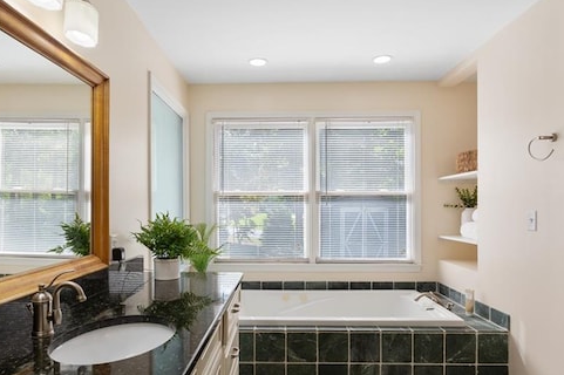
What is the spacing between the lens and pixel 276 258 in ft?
11.5

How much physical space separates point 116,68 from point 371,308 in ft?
9.21

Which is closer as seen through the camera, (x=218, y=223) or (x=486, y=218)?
(x=486, y=218)

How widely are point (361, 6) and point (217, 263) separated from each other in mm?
2443

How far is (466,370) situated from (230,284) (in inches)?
66.7

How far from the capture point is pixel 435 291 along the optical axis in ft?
11.0

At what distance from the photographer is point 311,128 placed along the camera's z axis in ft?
11.6

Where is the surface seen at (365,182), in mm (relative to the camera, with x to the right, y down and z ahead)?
(791, -44, 3547)

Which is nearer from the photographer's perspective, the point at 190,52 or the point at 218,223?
the point at 190,52

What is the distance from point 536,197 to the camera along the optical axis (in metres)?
2.18

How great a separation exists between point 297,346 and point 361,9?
2.12 m

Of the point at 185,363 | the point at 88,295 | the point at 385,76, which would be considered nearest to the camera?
the point at 185,363

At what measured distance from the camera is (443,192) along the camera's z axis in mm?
3487

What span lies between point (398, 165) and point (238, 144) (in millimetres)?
1540

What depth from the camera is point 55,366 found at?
859 mm

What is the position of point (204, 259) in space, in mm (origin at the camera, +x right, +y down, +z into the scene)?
(-583, 544, 2712)

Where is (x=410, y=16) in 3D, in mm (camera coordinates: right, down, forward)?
(796, -1053, 2362)

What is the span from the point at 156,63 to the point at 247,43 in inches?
26.2

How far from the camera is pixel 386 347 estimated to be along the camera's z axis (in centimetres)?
235

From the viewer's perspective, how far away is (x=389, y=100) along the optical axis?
11.6 ft

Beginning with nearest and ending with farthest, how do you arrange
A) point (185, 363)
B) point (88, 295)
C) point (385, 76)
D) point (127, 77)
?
1. point (185, 363)
2. point (88, 295)
3. point (127, 77)
4. point (385, 76)

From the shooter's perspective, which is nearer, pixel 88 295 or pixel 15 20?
pixel 15 20

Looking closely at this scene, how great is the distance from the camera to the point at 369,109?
3533mm
